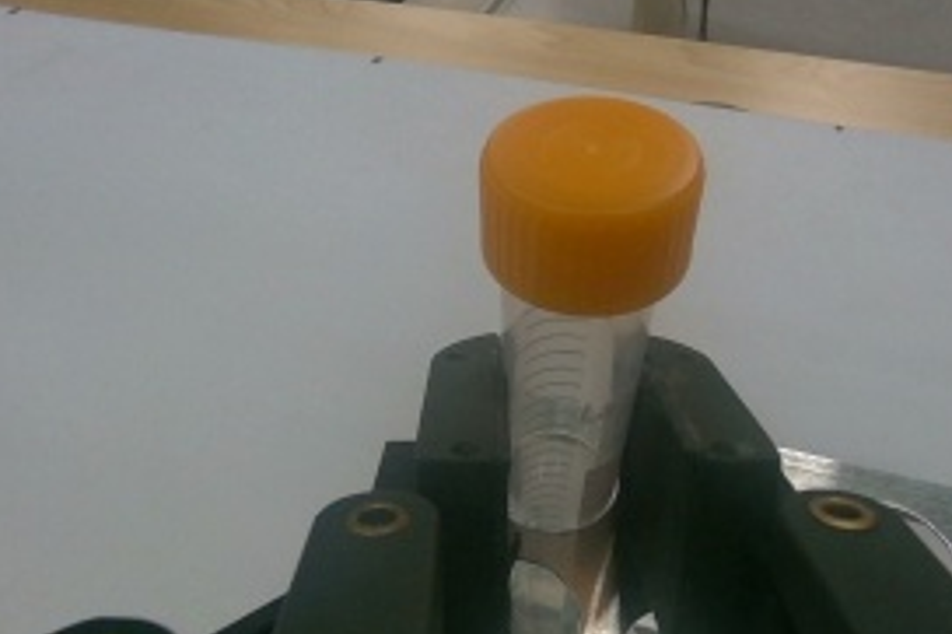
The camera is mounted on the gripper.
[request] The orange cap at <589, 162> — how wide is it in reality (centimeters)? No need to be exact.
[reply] 2
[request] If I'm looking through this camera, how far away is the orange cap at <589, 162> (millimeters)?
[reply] 65
